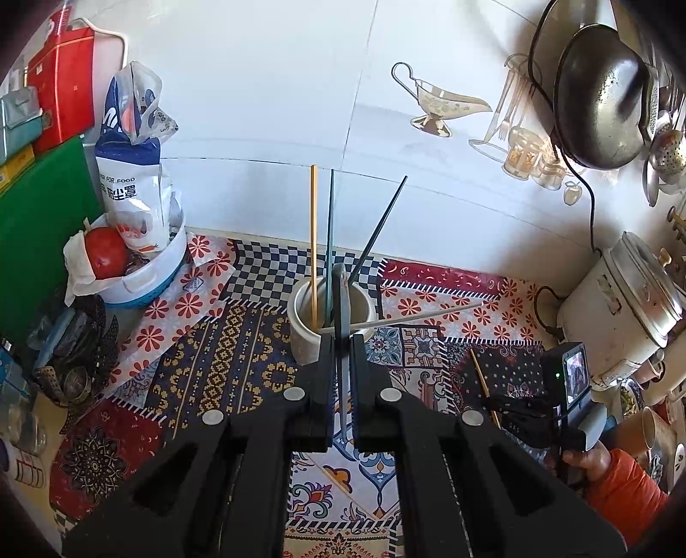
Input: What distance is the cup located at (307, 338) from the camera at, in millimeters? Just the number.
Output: 244
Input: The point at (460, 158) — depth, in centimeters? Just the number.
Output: 29.7
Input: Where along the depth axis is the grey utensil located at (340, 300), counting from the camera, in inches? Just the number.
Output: 5.1
